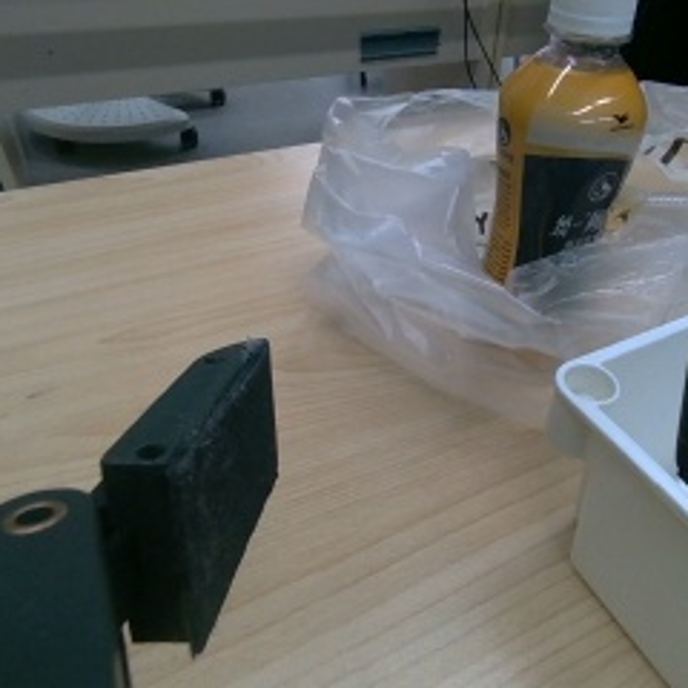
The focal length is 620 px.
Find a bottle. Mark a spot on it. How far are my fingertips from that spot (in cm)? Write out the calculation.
Where the fingertips would meet: pixel (466, 385), depth ≈ 11.4 cm
Bottle: pixel (571, 98), depth ≈ 22.4 cm
Ahead = object depth − fingertip depth = 22.4 − 11.4 = 11.0 cm
Right of the fingertips ≈ 4.7 cm
Down from the fingertips ≈ -9.6 cm
Total distance = √(ahead² + right² + down²) = √(11.0² + 4.7² + (-9.6)²) = 15.3 cm
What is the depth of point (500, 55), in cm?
162.7
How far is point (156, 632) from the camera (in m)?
0.071
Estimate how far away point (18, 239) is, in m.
0.365
